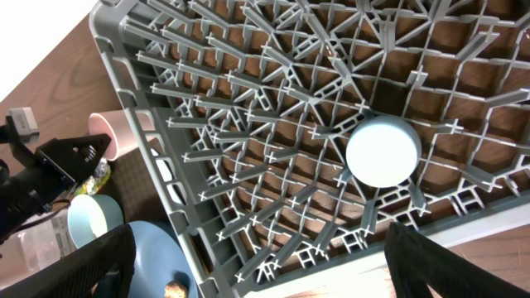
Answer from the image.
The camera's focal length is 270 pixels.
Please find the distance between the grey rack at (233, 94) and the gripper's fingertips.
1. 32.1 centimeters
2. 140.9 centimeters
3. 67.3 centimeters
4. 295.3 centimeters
1
